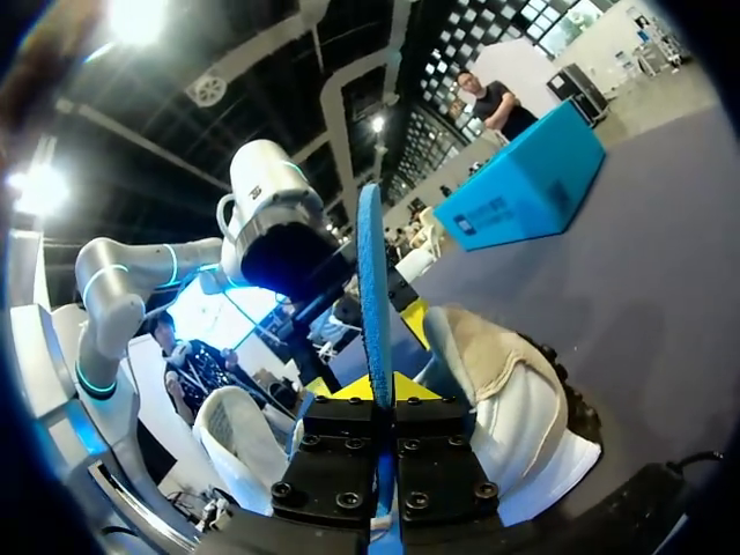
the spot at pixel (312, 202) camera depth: 251 mm.
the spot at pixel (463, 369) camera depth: 83 mm.
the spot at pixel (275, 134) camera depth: 4524 mm.
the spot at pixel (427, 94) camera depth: 5463 mm.
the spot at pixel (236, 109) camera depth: 3231 mm.
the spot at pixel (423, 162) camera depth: 6957 mm.
